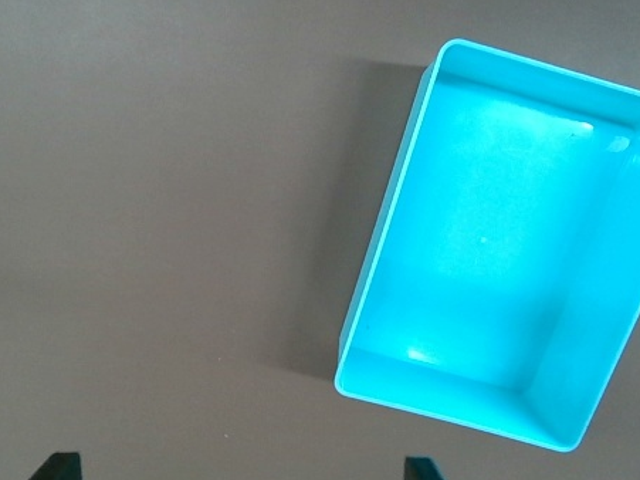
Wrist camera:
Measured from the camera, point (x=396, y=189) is 47.3 cm away.
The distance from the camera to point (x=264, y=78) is 54.4 cm.
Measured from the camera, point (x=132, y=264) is 57.6 cm away.
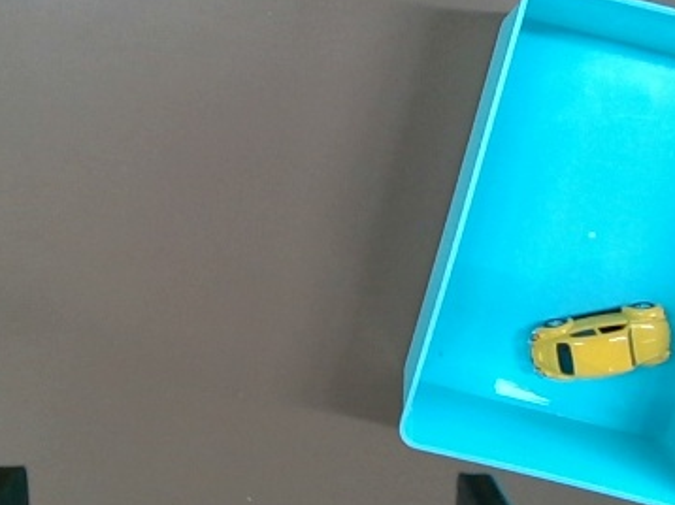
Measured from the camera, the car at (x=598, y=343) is 55.8 cm away.
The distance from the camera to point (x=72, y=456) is 62.9 cm.
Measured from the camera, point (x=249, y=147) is 56.8 cm away.
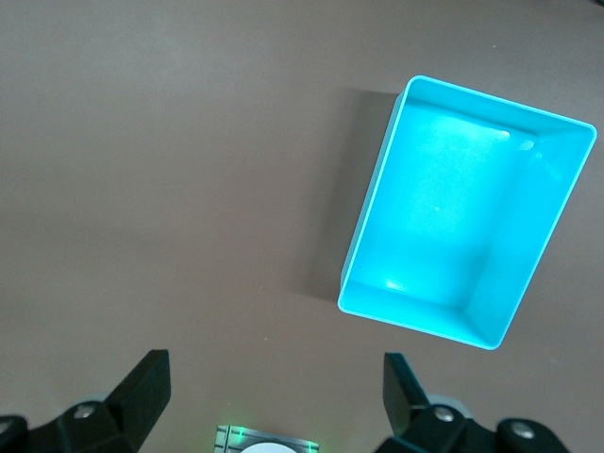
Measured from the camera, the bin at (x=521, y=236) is 51.5 cm away.
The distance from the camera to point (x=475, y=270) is 58.9 cm.
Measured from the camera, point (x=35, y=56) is 53.5 cm away.
